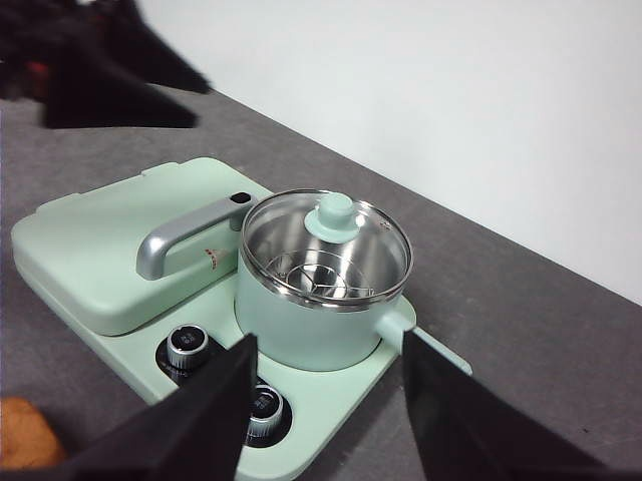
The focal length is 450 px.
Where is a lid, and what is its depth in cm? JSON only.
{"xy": [315, 265], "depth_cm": 45.5}
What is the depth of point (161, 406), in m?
0.08
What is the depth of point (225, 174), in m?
0.57
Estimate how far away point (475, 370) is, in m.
0.51
